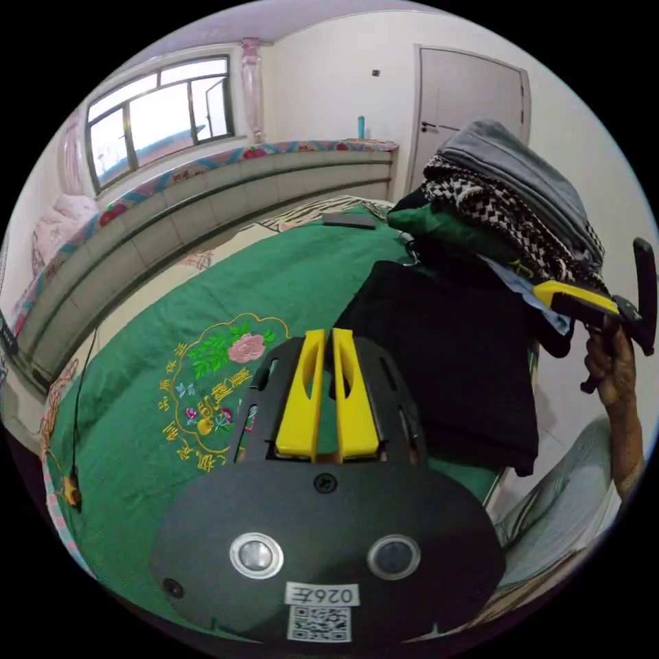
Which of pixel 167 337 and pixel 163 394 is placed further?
pixel 167 337

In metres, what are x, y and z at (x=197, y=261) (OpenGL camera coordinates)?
(-0.473, 0.254, -0.549)

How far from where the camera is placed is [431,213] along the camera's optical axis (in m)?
0.36

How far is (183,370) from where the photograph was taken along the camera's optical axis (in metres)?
0.30

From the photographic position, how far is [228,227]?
3.308 feet

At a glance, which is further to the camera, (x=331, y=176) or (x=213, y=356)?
(x=331, y=176)

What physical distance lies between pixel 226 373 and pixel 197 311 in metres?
0.20

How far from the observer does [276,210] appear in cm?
118.8

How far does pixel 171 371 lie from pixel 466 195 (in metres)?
0.68

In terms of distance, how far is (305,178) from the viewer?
117.1cm

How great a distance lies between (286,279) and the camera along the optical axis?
44.3cm

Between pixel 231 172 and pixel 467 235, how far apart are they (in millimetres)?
1239

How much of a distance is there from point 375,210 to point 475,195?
1.753 feet

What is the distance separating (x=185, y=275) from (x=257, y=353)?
1.461 ft

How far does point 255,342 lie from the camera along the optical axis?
0.34 meters

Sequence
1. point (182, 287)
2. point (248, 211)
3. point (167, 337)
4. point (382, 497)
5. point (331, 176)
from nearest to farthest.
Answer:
point (382, 497), point (167, 337), point (182, 287), point (248, 211), point (331, 176)

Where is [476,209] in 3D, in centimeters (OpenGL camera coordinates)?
(28.3, 24.5, -26.7)

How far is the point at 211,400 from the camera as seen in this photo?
27.2 cm

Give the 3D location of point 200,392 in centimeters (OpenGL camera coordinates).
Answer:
(-22.9, -10.0, -28.0)

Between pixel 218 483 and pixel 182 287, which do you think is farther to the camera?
pixel 182 287

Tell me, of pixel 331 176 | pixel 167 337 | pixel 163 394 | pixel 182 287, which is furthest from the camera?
pixel 331 176

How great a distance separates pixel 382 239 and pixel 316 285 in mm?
311

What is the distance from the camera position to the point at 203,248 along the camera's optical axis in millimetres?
613
